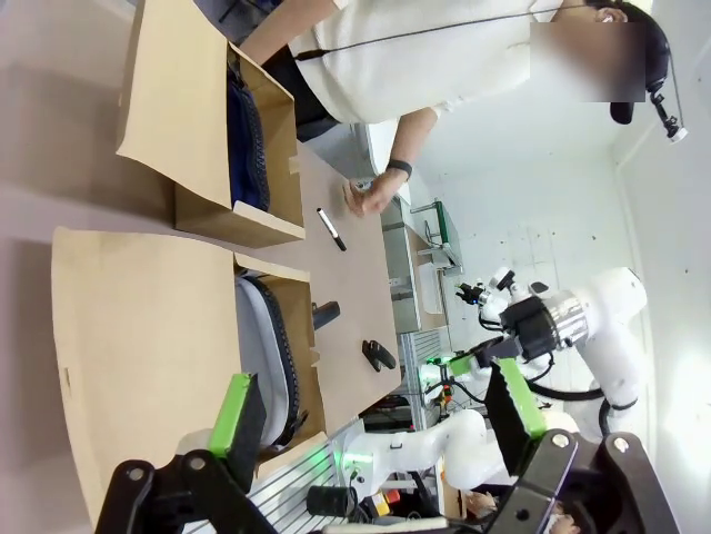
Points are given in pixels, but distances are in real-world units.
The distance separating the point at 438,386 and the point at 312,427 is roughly 1854 mm.
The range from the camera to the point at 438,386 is 2264 mm.
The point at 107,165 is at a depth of 360 mm.
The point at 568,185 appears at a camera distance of 3321 mm.
